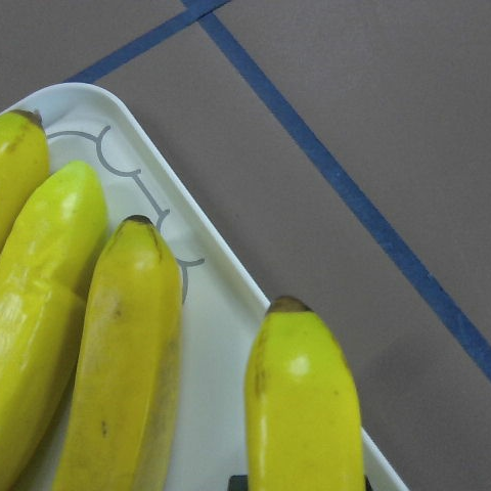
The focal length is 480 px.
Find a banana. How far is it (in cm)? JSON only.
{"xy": [302, 411], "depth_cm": 10.9}
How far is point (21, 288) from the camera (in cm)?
17.7
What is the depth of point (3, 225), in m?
0.189
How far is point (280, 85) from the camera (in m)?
0.238
